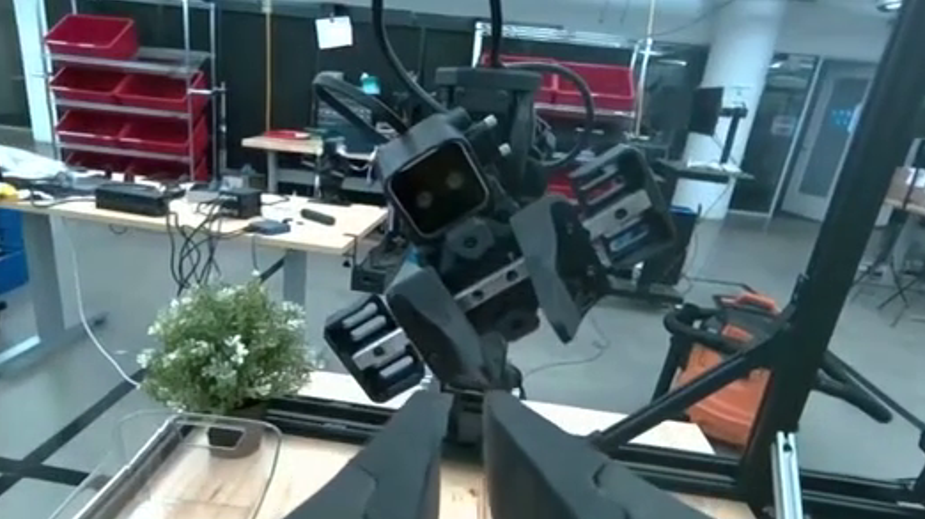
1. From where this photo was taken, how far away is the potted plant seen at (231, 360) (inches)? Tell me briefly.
The distance between the lens and the potted plant seen at (231, 360) is 24.3 in.
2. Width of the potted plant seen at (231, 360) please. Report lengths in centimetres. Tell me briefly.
To fit around the potted plant seen at (231, 360), the fingers should spread 19.0 cm.
